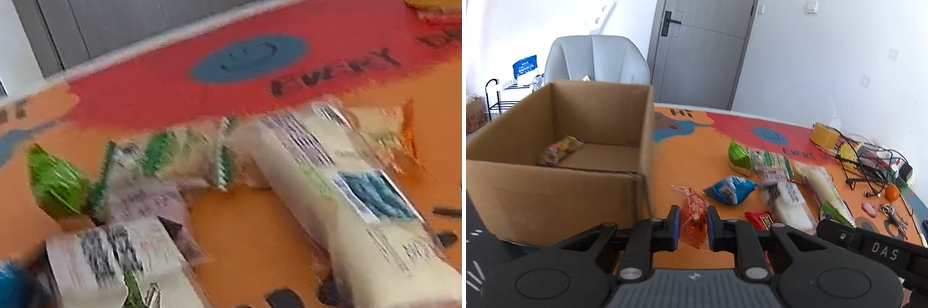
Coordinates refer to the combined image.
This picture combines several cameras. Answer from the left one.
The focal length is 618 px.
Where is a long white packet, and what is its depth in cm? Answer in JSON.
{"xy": [356, 208], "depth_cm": 21.1}
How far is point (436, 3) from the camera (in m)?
0.440
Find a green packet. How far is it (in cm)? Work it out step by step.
Position in the image: (57, 179)
Endpoints: (39, 207), (71, 163)
Apparent span = √((71 - 39)² + (207 - 163)²) = 54 px
Physical span ≈ 2.9 cm
Depth = focal length × physical span / apparent span = 618 × 2.9 / 54 = 33.2 cm
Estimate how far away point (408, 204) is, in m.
0.224
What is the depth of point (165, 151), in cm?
33.3
